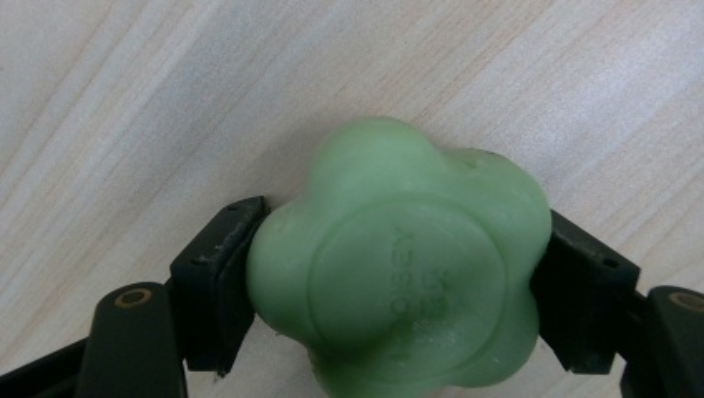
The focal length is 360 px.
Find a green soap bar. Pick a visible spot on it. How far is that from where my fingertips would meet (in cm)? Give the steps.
Where the fingertips would meet: at (382, 223), depth ≈ 11.4 cm
Green soap bar: at (394, 257), depth ≈ 6.6 cm
Forward = object depth - fingertip depth = 6.6 - 11.4 = -4.8 cm
Right of the fingertips ≈ -0.2 cm
Down from the fingertips ≈ 0.3 cm
Total distance = sqrt(forward^2 + right^2 + down^2) = sqrt((-4.8)^2 + (-0.2)^2 + 0.3^2) = 4.8 cm
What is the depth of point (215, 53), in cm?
9.4
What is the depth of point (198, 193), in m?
0.102
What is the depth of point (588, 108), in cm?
9.7
